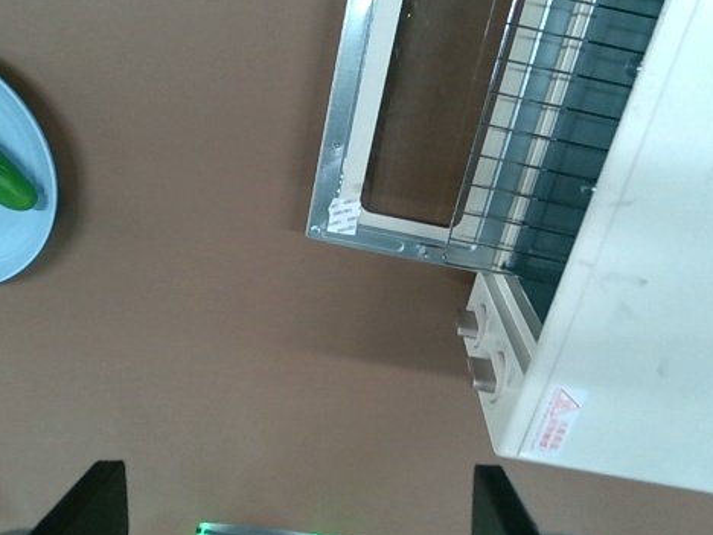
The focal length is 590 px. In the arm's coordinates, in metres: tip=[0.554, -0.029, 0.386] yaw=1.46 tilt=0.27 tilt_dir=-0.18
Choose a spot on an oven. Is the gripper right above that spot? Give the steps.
Oven: at (677, 201)
Spot straight below the gripper: (343, 162)
Error right in the image ≈ 0.182 m
Error up in the image ≈ 0.015 m (measured in the arm's xy plane; from this camera angle, the point appears below the landing spot)
Image right, in the arm's axes = (cos(yaw), sin(yaw)) = (cos(1.46), sin(1.46)) = (0.111, 0.994)
Image up, in the arm's axes = (-sin(yaw), cos(yaw)) = (-0.994, 0.111)
Move = error right * image right + error up * image up = 0.182 * (0.111, 0.994) + 0.015 * (-0.994, 0.111) = (0.005, 0.183) m
New position = tip + move = (0.554, -0.029) + (0.005, 0.183) = (0.559, 0.154) m
Distance to move = sqrt(0.005^2 + 0.183^2) = 0.183 m
Lined up (within 0.02 m)? 0.183 >= 0.02, so no
